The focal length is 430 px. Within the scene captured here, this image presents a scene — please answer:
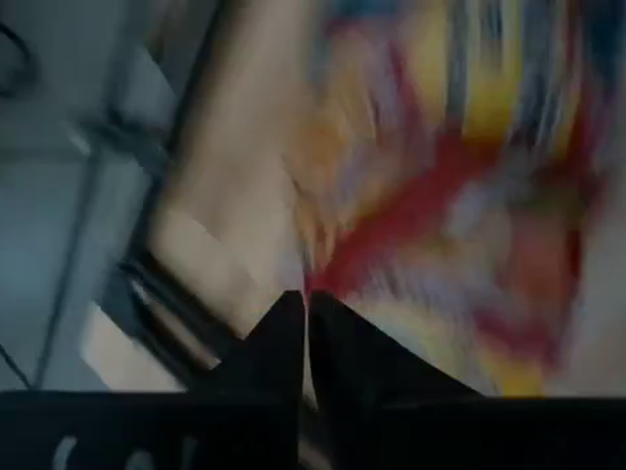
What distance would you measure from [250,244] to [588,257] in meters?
0.21

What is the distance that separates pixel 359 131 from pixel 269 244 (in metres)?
0.11

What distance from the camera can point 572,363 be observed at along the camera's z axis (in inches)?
9.84

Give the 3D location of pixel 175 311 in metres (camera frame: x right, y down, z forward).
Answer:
(-0.120, 0.067, 0.361)

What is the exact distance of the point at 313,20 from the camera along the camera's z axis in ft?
0.91

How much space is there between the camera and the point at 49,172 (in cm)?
172.4

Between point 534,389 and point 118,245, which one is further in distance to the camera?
point 118,245

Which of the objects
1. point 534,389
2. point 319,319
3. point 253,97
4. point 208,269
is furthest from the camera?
point 208,269

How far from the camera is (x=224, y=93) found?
0.32 metres

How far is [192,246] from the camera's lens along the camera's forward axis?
0.36m

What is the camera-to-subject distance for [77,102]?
1534 mm

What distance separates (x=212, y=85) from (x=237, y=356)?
291 mm

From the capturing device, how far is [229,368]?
0.214 ft

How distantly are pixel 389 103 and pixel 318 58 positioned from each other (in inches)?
2.31

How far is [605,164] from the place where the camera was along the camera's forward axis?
0.23m

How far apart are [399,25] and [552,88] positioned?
0.289ft

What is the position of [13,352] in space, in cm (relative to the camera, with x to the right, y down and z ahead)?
(-161.3, 63.6, 214.5)

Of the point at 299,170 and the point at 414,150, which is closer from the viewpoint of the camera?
the point at 414,150

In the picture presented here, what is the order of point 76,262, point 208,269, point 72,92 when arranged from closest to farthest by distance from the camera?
point 208,269 → point 72,92 → point 76,262

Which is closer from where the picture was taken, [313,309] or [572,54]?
[313,309]

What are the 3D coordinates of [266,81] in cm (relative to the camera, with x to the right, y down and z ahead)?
(-3.3, -10.7, 29.9)

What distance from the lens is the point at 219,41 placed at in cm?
30.5

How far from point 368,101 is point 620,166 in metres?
0.13
